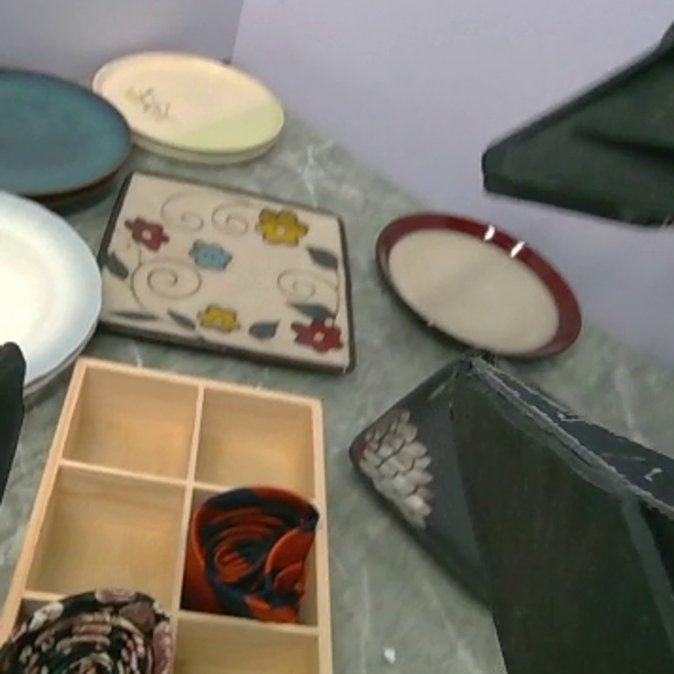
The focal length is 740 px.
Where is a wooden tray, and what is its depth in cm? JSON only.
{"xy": [148, 442], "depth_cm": 49.0}
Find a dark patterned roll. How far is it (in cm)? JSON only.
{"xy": [85, 665], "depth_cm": 34.5}
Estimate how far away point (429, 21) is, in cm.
77.6
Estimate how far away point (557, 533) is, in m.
0.094
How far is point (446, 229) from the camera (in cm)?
76.8
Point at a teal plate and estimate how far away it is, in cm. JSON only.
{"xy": [14, 131], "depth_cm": 71.2}
